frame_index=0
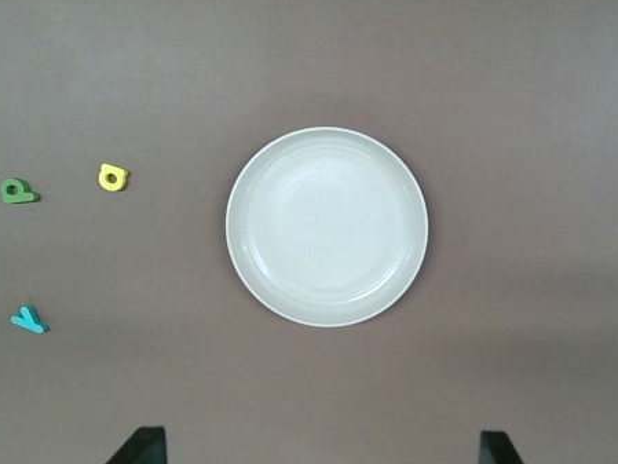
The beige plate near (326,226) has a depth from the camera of 54.3 centimetres.
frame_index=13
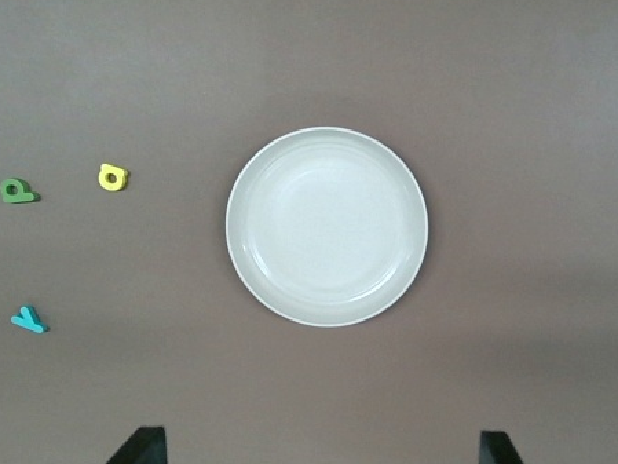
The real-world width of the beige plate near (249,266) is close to 20.0 centimetres.
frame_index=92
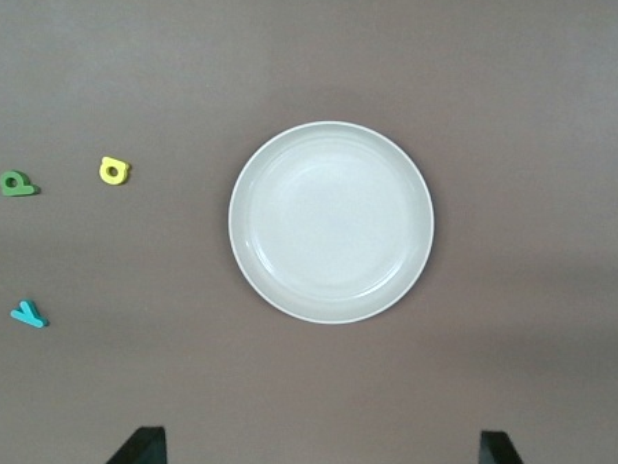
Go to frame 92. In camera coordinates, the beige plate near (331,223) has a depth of 53.6 centimetres.
